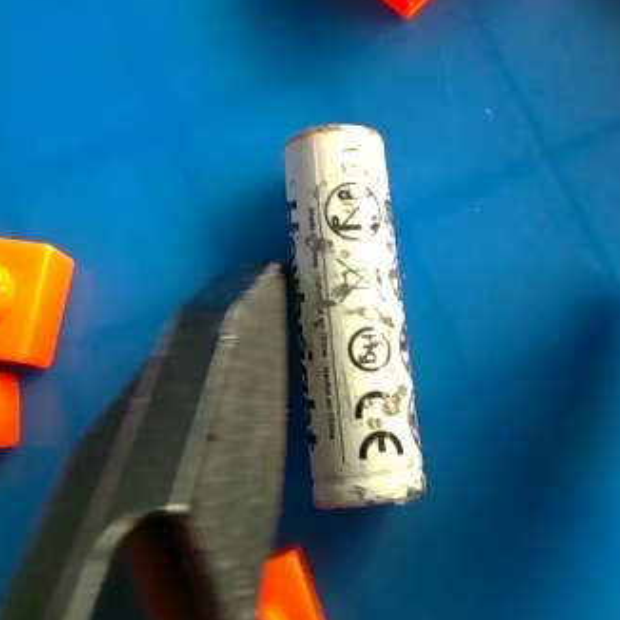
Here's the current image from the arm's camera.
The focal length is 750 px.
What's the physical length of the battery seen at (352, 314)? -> ~49 mm.
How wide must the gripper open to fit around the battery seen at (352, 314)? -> ~14 mm.
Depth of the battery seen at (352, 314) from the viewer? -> ~96 mm.
